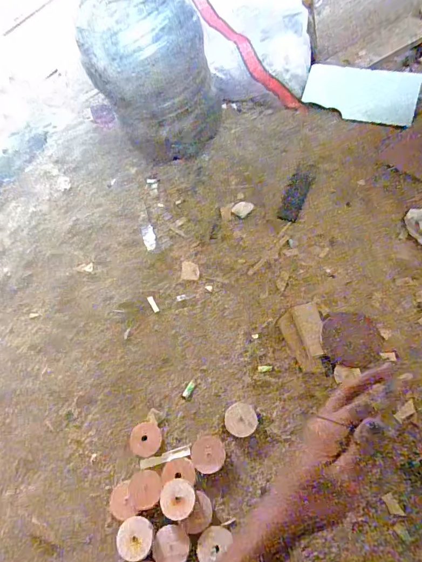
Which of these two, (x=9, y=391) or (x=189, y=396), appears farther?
(x=9, y=391)

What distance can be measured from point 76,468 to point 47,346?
0.803 ft

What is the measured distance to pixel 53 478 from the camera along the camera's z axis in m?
0.62

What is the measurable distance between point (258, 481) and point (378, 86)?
80.0 centimetres

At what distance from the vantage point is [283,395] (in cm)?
62.0

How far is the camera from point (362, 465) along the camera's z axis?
1.860ft

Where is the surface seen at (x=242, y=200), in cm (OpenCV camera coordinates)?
(7.0, -17.8, 82.5)

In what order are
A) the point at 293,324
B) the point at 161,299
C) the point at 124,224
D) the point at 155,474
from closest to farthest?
the point at 155,474 → the point at 293,324 → the point at 161,299 → the point at 124,224

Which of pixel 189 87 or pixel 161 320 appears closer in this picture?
pixel 161 320

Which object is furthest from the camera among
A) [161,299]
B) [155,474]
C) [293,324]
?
[161,299]

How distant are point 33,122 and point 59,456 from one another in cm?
89.3

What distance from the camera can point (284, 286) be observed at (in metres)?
0.71

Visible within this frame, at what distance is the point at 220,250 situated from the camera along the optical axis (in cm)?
78.8

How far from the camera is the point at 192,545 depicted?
52.0 centimetres

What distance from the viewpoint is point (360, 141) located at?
798 mm

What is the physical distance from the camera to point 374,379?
24.11 inches

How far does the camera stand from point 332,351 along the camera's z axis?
636 millimetres

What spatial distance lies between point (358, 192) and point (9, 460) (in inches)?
32.46

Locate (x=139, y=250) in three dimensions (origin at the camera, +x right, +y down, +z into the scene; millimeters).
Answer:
(-158, -67, 825)

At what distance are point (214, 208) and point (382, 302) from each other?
405 mm

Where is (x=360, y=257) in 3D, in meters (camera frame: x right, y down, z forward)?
(0.281, -0.044, 0.700)

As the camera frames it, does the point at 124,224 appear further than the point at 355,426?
Yes

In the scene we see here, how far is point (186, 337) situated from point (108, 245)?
0.30 m
